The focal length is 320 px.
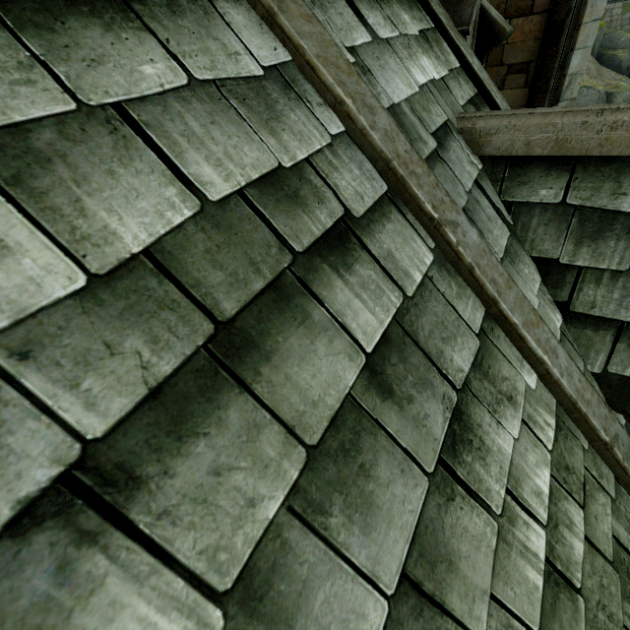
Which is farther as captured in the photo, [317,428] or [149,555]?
[317,428]

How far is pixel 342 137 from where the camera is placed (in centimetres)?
271

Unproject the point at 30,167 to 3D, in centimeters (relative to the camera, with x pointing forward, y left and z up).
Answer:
(134, 122, 63)

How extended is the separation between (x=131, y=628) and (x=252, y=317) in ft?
4.17

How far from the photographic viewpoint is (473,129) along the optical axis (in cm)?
413

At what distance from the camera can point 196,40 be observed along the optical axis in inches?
82.7

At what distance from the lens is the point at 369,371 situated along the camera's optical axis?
206 cm

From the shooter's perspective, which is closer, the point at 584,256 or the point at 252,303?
the point at 252,303

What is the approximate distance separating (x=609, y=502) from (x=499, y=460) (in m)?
2.02

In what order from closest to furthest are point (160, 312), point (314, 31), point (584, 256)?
point (160, 312) < point (314, 31) < point (584, 256)

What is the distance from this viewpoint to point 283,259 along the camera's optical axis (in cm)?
194

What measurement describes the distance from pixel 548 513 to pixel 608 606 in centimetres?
102

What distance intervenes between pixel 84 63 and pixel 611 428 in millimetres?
5621

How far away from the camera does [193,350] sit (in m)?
1.47

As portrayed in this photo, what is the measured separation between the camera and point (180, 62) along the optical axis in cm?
196

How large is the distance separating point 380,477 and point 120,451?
136 cm

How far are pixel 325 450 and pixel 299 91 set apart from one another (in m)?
2.71

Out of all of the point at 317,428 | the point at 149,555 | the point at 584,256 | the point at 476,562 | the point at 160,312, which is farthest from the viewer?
the point at 584,256

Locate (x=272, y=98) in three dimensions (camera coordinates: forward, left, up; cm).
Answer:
(235, 32, 161)

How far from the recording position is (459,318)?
2.84 m

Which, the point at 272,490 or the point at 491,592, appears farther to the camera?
the point at 491,592

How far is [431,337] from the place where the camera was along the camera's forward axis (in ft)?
8.29

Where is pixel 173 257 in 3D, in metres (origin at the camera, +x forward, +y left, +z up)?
(1.57, 0.70, 0.29)
